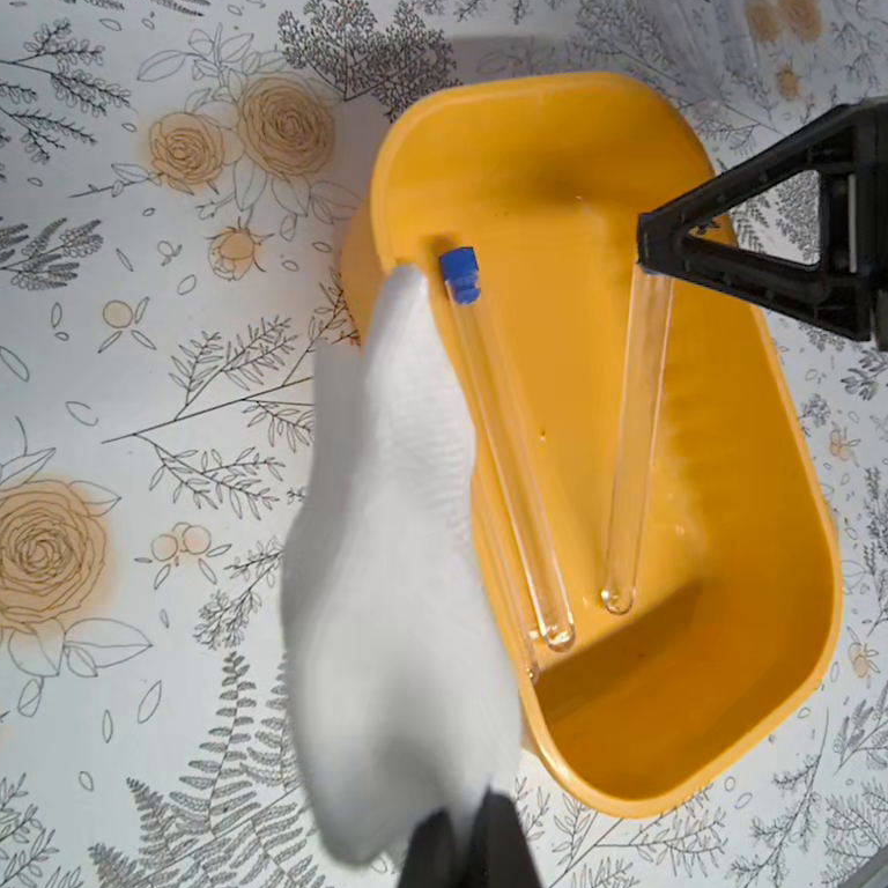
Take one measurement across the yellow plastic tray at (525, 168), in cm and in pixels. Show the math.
Real size ≈ 24.2 cm
Edges: (469, 86), (739, 755)
Size in pixels = sqrt((739 - 469)^2 + (755 - 86)^2) = 721 px
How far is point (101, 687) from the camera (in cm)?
24.6
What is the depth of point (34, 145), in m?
0.264
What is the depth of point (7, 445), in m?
0.245
